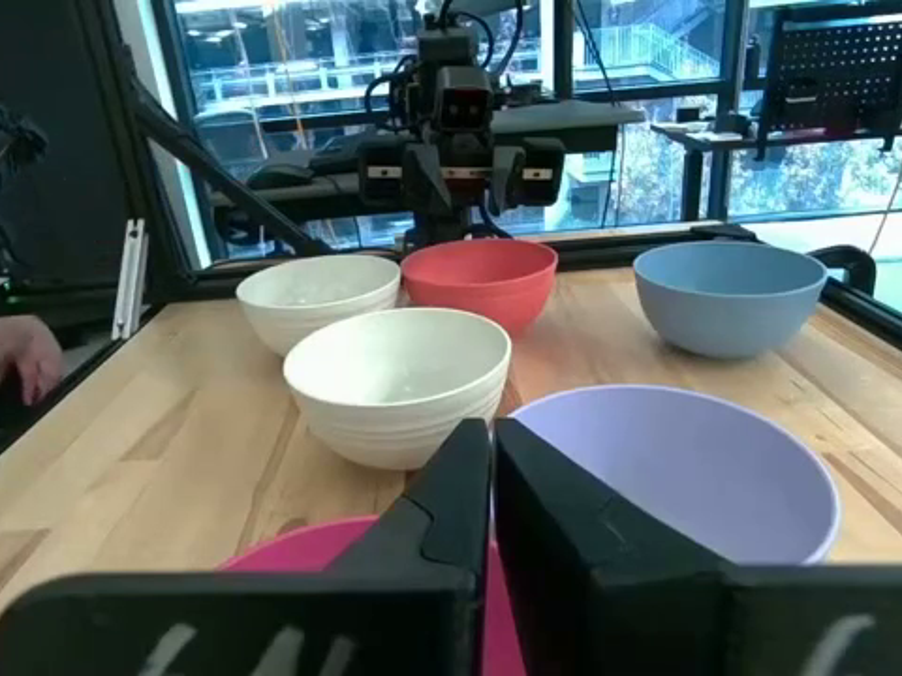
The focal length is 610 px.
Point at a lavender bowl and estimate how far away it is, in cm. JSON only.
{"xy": [698, 459], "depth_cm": 31.8}
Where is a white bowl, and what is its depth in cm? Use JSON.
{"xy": [284, 288], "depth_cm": 60.6}
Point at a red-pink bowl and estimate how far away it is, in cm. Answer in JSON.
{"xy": [301, 553], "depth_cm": 24.4}
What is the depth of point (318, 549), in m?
0.24
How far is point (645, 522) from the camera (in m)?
0.07
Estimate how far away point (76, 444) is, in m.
0.47
